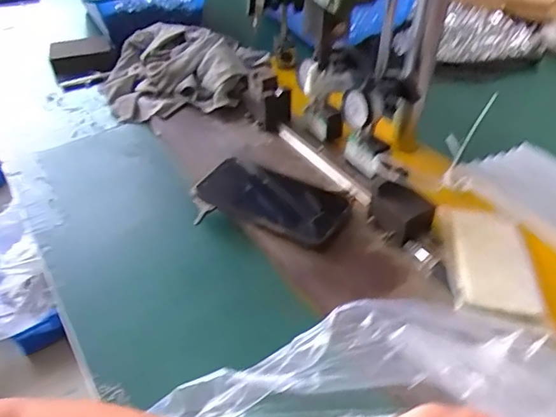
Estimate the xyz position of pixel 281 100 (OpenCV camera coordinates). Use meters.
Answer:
(0.004, -0.134, 0.617)

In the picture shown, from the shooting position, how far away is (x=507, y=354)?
13.69 inches

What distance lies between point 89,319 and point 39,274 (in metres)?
0.77

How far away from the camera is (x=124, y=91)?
728 millimetres

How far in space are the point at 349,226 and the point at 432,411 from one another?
0.23 metres

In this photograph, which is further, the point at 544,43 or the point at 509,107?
the point at 544,43

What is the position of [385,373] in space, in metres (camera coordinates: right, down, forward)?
(0.074, 0.114, 0.344)

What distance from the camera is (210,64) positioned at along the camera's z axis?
677mm

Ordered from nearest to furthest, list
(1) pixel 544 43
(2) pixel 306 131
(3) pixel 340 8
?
1. (3) pixel 340 8
2. (2) pixel 306 131
3. (1) pixel 544 43

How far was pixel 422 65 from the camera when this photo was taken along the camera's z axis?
52.7 cm

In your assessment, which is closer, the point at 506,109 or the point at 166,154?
the point at 166,154

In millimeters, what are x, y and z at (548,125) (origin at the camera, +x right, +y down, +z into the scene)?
(397, -122, 733)

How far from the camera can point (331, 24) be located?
0.43 metres

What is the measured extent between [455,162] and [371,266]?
0.599 feet

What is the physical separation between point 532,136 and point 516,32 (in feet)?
0.71

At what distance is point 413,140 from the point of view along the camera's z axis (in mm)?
591

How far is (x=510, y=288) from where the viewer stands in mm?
408

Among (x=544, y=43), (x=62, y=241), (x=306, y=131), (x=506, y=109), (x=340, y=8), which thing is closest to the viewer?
(x=340, y=8)

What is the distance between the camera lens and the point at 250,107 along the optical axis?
0.65 m

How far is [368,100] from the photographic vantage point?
1.478ft

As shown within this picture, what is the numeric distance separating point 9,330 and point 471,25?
4.010ft

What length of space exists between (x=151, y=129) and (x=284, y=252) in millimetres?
317

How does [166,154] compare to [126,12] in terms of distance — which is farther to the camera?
[126,12]
